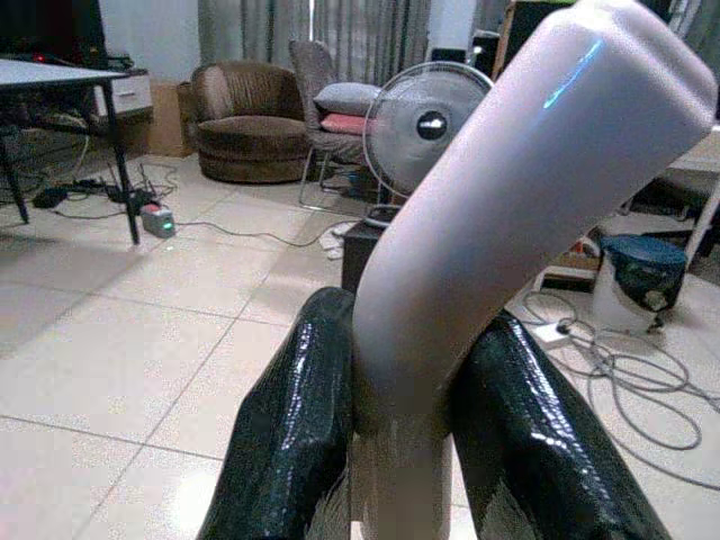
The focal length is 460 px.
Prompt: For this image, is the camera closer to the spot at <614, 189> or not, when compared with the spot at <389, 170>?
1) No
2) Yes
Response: 2

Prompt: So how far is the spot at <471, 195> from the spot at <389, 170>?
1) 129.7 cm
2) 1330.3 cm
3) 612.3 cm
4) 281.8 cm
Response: 1

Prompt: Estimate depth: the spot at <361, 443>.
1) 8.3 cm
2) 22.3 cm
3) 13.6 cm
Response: 1

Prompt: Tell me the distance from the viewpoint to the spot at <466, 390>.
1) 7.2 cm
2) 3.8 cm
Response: 1

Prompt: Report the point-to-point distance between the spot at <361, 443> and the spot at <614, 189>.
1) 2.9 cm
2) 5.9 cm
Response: 2

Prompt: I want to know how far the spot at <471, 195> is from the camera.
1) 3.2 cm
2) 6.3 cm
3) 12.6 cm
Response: 2

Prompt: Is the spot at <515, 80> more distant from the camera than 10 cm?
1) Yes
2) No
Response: 2

